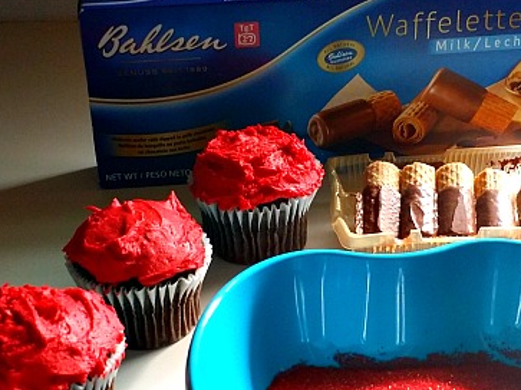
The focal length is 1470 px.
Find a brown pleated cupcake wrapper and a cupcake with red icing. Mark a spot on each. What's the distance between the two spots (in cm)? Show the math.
Brown pleated cupcake wrapper: pixel (154, 306), depth ≈ 61.6 cm
Cupcake with red icing: pixel (45, 359), depth ≈ 54.8 cm
Offset across the image ≈ 4.1 cm
Depth offset = 61.6 - 54.8 = 6.8 cm
Distance = √(offset across the image² + depth offset²) = √(4.1² + 6.8²) = 7.9 cm
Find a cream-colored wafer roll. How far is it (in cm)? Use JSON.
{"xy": [418, 200], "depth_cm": 68.3}
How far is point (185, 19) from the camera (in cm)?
69.3
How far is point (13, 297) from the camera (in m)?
0.56
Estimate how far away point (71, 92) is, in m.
0.84
